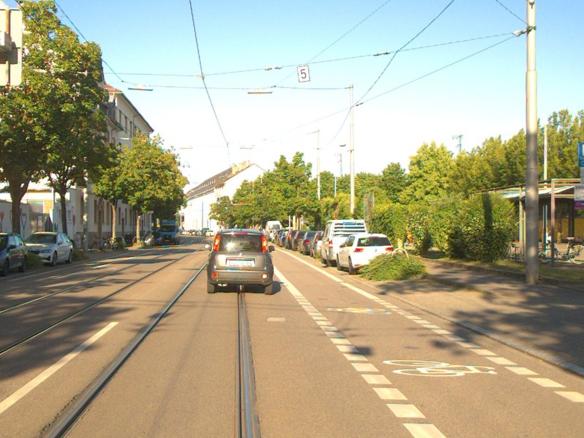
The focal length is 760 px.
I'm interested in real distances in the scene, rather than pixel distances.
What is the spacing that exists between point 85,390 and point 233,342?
3.24m

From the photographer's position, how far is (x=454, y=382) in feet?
26.4

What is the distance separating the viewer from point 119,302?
51.7ft

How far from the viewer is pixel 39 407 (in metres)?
6.45

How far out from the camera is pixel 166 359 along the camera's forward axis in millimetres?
8863

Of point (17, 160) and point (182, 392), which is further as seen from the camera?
point (17, 160)

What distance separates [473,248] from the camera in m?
27.6

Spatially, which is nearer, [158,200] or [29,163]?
[29,163]

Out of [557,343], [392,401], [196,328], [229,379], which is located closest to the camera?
[392,401]

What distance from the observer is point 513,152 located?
6730 cm

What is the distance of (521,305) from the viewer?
52.1ft

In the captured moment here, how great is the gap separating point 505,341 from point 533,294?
6423mm

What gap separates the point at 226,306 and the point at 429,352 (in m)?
5.75

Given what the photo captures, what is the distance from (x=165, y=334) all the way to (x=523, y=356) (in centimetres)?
497

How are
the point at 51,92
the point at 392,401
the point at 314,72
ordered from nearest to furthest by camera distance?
the point at 392,401 → the point at 314,72 → the point at 51,92

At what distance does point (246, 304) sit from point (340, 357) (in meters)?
6.36

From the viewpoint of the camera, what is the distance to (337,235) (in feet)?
109

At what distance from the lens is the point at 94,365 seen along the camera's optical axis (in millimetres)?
8466

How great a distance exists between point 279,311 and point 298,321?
1.58m

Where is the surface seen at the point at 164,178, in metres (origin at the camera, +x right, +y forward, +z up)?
(-12.41, 73.25, 3.71)

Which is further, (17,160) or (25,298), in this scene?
(17,160)

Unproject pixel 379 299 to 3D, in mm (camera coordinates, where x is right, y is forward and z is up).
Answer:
(2044, 17881, -1805)

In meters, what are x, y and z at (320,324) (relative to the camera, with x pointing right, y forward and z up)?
(0.46, 12.56, -1.67)
